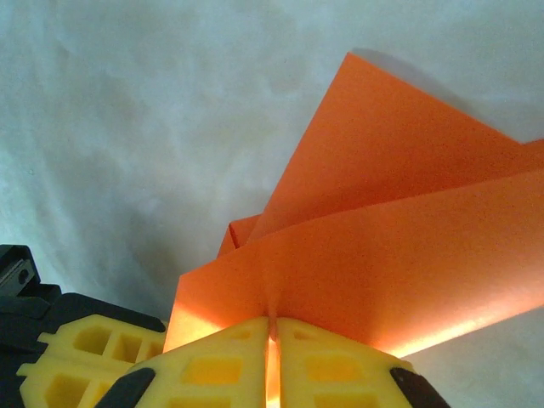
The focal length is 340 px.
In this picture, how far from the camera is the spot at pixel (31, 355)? 102 millimetres
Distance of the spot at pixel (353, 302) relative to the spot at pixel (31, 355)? 98 millimetres
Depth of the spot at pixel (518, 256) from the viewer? 67 millimetres
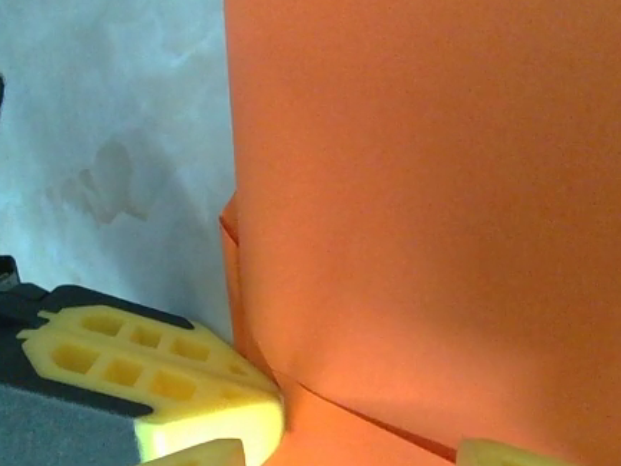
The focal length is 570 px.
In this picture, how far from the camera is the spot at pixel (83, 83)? 198 millimetres
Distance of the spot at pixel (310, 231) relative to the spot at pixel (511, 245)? 47 millimetres
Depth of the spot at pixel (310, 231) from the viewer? 127 millimetres
